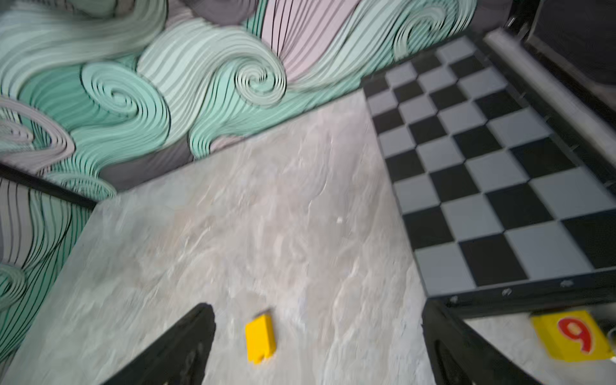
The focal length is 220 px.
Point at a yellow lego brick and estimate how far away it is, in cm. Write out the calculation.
Pixel: (260, 330)
Endpoints: (246, 340), (274, 337)
Apparent span = √((274 − 246)² + (340 − 337)²) = 28 px
True span ≈ 3.7 cm
Depth = focal length × true span / apparent span = 220 × 3.7 / 28 = 29.1 cm
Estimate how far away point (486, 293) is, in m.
0.186
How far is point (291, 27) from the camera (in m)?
0.393
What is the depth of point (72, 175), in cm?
61.0
